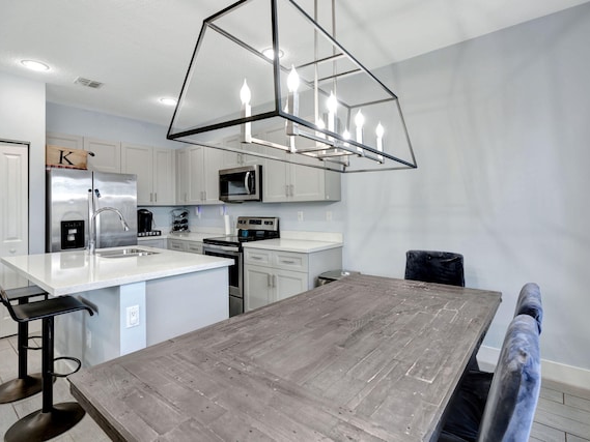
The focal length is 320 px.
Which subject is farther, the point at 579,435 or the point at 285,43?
the point at 285,43

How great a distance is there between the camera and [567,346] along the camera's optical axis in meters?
2.33

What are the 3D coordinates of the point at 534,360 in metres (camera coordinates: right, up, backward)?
(0.56, -0.33, -0.75)

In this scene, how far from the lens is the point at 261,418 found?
768 millimetres

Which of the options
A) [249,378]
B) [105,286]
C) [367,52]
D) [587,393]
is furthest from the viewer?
[367,52]

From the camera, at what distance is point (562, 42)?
2.32 meters

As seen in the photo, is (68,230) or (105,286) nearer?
(105,286)

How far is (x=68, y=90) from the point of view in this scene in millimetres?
3729

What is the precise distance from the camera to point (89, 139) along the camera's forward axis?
13.9 ft

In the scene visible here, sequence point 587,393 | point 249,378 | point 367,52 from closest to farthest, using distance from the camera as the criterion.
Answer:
point 249,378
point 587,393
point 367,52

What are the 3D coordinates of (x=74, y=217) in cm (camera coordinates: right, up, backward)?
(-250, 3, -364)

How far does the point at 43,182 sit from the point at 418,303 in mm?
3943

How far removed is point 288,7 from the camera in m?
2.23

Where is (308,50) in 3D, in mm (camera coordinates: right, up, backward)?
(123, 1532, -2859)

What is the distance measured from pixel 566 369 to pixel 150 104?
506 centimetres

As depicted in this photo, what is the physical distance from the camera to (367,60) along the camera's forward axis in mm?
3067

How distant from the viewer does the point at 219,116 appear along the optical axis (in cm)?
486

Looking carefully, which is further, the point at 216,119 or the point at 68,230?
the point at 216,119

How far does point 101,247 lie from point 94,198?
0.61 metres

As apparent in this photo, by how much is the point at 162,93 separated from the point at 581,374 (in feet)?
15.7

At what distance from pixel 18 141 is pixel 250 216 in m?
2.64

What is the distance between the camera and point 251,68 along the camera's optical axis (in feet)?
10.5

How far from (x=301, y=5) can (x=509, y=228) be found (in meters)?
2.31
